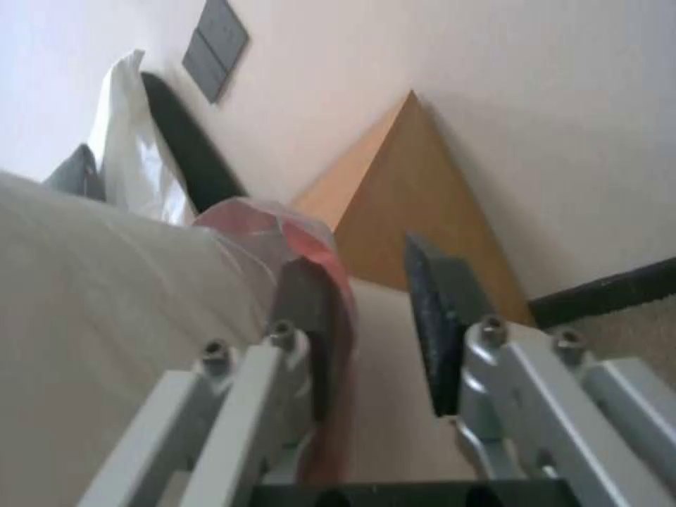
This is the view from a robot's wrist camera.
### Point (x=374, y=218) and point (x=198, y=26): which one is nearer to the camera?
point (x=374, y=218)

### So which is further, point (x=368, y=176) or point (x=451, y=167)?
point (x=451, y=167)

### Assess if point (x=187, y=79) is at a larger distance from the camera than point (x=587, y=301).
yes

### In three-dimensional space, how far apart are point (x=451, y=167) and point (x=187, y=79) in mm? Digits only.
593

